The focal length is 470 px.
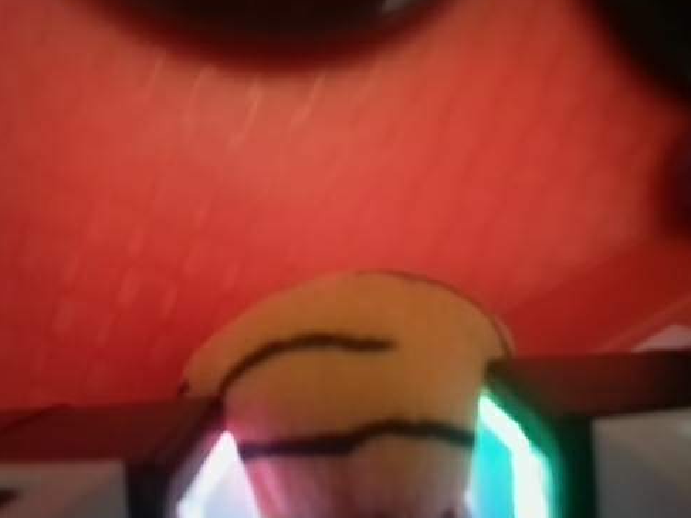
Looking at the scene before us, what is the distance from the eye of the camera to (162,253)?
7.8 cm

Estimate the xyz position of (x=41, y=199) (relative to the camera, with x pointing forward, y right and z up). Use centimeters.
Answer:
(7.3, -4.8, 1.0)

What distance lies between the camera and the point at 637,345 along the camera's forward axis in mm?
82

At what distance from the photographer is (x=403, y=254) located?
0.086m

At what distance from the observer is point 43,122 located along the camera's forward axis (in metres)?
0.072

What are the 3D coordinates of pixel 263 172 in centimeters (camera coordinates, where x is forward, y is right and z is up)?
(8.0, -1.4, 1.5)

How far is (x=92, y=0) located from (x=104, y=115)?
18mm

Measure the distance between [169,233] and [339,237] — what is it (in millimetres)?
29

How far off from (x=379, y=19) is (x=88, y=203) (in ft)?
0.179

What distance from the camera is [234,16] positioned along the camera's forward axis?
67 mm

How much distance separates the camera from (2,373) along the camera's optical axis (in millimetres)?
75

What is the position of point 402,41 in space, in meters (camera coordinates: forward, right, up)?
(0.081, 0.010, 0.038)

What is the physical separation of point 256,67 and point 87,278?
1.75 inches

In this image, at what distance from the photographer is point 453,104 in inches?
3.33

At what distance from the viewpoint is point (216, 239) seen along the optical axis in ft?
0.261

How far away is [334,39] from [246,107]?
1.9 centimetres

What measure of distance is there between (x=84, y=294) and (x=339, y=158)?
4.8cm

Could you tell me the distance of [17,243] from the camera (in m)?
0.073
